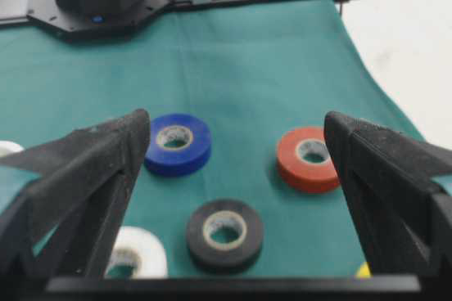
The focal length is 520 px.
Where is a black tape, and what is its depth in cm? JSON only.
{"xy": [232, 260], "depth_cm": 42.5}
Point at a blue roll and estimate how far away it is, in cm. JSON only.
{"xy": [179, 150], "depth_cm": 52.1}
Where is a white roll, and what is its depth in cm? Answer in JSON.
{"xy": [137, 249], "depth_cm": 42.9}
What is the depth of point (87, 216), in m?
0.135
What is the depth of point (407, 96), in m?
1.891
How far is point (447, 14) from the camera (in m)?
2.350
